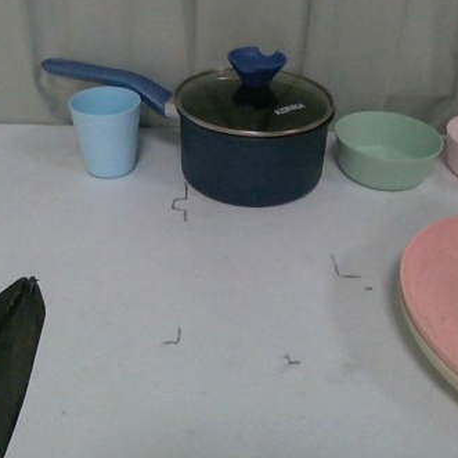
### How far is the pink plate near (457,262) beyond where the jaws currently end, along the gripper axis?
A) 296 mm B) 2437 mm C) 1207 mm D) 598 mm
A)

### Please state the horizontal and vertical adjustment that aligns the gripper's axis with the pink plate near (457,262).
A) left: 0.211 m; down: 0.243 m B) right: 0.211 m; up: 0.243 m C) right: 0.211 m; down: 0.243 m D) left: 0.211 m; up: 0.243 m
C)

